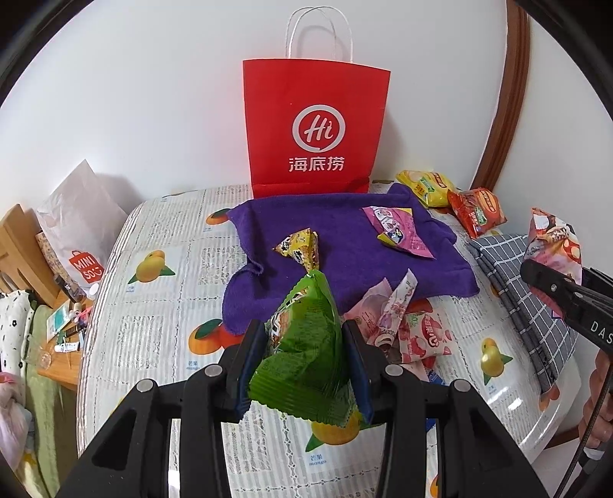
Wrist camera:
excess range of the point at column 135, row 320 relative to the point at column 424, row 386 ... 8 inches.
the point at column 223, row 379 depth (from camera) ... 3 inches.
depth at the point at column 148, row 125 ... 13 inches.
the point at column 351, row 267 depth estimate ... 13 inches.
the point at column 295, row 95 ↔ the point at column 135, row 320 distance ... 15 inches.
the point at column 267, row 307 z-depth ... 10 inches.
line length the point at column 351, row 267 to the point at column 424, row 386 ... 11 inches.
